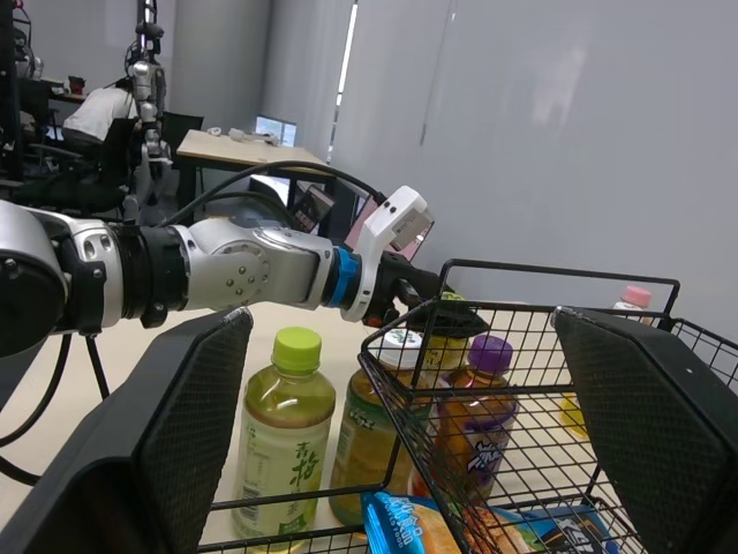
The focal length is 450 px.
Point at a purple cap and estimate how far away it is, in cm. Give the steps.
Position in the image: (490, 354)
Edges: (471, 349), (510, 360)
Span in pixels = √((510 − 471)² + (360 − 349)²) = 41 px
Real span ≈ 2.8 cm
Distance = focal length × real span ÷ span in pixels = 450 × 2.8 ÷ 41 = 30.7 cm
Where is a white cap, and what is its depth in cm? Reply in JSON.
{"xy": [400, 345], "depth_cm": 24.2}
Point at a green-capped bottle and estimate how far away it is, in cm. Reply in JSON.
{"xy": [288, 397], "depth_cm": 28.1}
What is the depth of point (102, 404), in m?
0.062
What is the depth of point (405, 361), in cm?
26.0
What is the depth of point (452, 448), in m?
0.316
